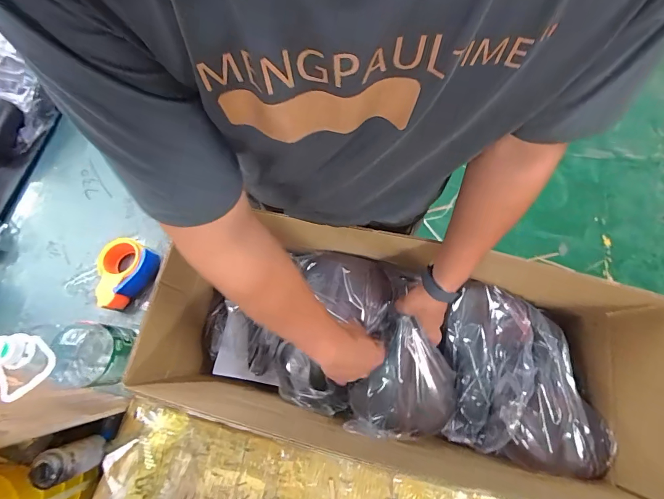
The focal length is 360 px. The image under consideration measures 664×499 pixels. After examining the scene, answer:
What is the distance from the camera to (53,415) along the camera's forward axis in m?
0.519

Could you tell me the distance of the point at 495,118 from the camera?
0.285 m

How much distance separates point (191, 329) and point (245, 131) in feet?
1.870

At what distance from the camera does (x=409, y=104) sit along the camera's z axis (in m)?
0.249

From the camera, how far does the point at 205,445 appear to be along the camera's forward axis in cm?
61.8

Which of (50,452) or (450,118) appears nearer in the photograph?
(450,118)

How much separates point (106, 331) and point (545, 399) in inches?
29.59

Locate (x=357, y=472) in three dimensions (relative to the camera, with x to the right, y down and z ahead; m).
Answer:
(0.041, 0.364, 0.611)

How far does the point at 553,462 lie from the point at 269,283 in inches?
22.50

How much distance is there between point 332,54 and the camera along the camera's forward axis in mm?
201

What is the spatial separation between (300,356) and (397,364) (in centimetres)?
18.3

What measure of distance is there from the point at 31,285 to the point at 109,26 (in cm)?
82.7

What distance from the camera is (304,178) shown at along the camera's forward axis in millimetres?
351

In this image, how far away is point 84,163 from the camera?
850mm

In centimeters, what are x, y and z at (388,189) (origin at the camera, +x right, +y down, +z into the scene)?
(6.2, -6.8, 39.5)

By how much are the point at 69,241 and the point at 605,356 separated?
44.60 inches

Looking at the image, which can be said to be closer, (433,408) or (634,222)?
(433,408)

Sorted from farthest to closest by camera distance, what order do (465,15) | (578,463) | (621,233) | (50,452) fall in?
1. (621,233)
2. (578,463)
3. (50,452)
4. (465,15)

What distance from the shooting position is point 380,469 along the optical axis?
617 mm

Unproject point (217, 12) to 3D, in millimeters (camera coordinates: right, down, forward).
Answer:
(-59, -122, 178)

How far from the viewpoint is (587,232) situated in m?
1.524

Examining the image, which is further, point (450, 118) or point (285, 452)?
point (285, 452)

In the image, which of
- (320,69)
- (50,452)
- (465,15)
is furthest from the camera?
(50,452)
